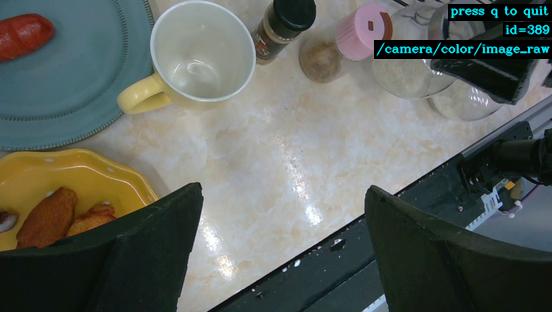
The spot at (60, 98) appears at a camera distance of 0.26 meters.
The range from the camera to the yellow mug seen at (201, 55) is 0.30 meters.
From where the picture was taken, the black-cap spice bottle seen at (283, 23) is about 0.24 meters away.
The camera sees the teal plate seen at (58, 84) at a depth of 0.26 meters.
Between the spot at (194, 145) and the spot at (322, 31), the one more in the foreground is the spot at (194, 145).
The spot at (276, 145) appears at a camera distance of 0.35 meters.
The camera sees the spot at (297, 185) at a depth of 0.36 meters.
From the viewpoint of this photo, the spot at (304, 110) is 0.37 meters away.
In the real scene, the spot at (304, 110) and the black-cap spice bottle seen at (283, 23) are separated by 0.14 meters, point to point.
